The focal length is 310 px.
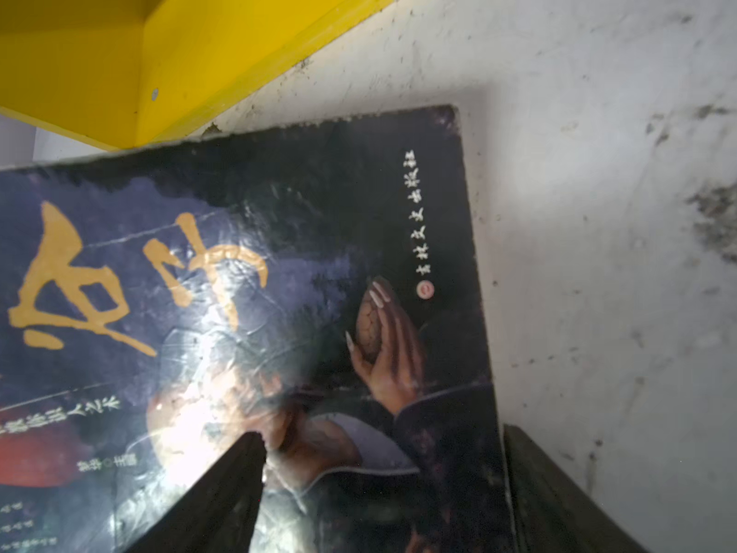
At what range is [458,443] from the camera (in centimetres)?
8.8

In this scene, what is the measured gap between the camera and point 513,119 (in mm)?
104

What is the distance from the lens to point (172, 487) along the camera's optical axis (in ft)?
0.330

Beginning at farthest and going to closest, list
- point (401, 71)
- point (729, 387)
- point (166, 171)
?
point (401, 71) > point (166, 171) > point (729, 387)

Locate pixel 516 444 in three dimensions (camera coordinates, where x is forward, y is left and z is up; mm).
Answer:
(81, -39, -41)

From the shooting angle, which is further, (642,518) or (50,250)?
(50,250)

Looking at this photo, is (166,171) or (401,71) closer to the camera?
(166,171)

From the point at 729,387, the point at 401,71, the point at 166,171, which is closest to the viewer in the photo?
the point at 729,387

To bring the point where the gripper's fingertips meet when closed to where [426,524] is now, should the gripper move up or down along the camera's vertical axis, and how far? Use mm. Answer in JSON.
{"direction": "down", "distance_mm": 19}

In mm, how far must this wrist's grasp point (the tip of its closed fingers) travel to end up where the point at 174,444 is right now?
63

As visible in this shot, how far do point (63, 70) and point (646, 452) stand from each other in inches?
14.34

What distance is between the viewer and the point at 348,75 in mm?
149

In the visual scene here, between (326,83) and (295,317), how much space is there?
4.78 inches

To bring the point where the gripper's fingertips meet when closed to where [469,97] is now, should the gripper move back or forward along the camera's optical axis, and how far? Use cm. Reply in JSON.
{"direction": "forward", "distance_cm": 1.8}

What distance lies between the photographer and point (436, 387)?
0.089 metres

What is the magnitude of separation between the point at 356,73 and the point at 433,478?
15.8 cm

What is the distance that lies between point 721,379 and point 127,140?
1.153ft

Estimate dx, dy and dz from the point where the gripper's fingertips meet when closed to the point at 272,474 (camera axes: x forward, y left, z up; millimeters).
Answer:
(1, 31, -8)

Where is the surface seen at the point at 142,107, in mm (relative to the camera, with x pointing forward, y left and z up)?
(253, 183, 129)

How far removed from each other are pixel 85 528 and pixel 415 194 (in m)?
0.145

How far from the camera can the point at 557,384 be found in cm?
8.9

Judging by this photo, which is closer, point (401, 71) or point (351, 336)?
point (351, 336)

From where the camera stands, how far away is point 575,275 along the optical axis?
9.0cm

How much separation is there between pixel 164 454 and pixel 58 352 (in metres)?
0.045

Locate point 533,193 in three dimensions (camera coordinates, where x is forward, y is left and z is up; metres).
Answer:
(0.099, -0.054, 0.026)

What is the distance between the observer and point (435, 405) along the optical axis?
89 mm

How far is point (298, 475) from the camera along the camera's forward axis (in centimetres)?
9.5
